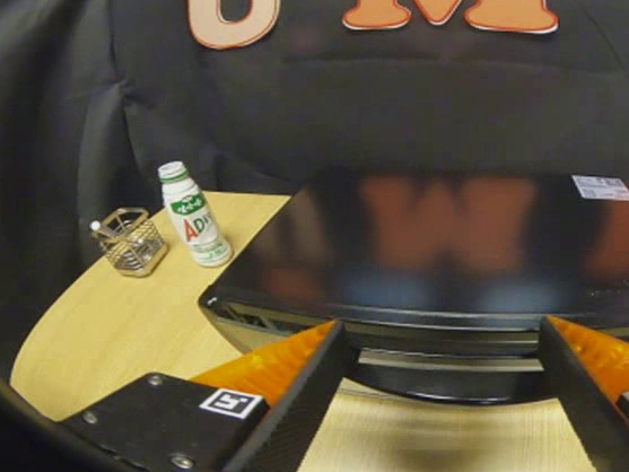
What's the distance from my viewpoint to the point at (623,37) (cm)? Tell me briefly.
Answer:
The estimated depth of the point at (623,37) from the camera is 36.8 cm.
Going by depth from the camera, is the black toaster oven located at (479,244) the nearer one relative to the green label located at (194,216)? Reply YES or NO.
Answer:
YES
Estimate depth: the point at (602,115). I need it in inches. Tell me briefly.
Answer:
The point at (602,115) lies at roughly 18.7 in from the camera.
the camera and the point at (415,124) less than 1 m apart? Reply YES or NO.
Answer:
YES
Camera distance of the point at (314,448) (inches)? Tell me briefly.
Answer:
Along the camera's viewing axis, the point at (314,448) is 11.1 in out.
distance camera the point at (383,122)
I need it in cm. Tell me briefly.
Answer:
From where the picture was taken, the point at (383,122) is about 67.4 cm away.
